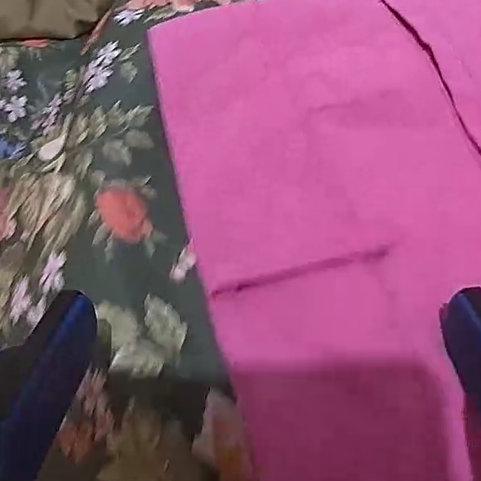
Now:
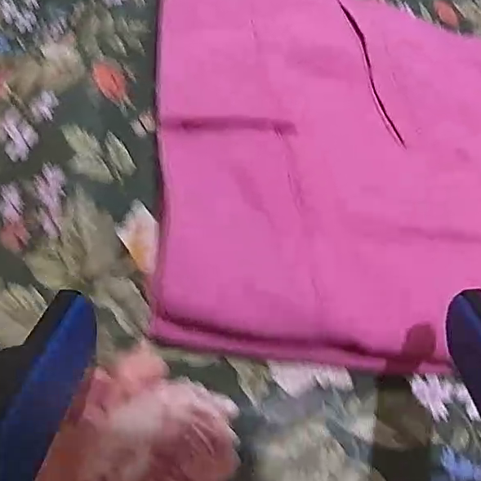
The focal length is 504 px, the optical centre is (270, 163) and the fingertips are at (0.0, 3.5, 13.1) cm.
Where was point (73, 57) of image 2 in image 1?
[66, 185]
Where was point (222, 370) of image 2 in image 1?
out of view
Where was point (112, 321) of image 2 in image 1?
out of view
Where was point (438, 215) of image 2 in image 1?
out of view
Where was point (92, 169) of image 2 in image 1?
[137, 357]
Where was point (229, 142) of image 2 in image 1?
[303, 300]
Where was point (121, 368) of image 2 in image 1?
out of view
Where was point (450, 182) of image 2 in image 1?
out of view
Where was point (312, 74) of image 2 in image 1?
[381, 131]
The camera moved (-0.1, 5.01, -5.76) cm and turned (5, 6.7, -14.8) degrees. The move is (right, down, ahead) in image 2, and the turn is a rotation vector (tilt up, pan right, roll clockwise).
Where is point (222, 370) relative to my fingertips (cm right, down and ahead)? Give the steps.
Same point in image 1: out of view, so can't triangulate
Depth ≈ 13.3 cm
Right of the camera ≈ -1.4 cm
Down from the camera ≈ 5.8 cm
Offset = (right, down, depth) - fingertips = (-1.4, 5.8, 13.3) - (0.0, 3.5, 13.1) = (-1.4, 2.3, 0.2) cm
Between the fingers? no
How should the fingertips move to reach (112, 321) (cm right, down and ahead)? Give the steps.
Same point in image 1: out of view, so can't triangulate
Depth ≈ 14.0 cm
Right of the camera ≈ -4.7 cm
Down from the camera ≈ 4.7 cm
Offset = (right, down, depth) - fingertips = (-4.7, 4.7, 14.0) - (0.0, 3.5, 13.1) = (-4.7, 1.2, 0.9) cm
Between the fingers? maybe
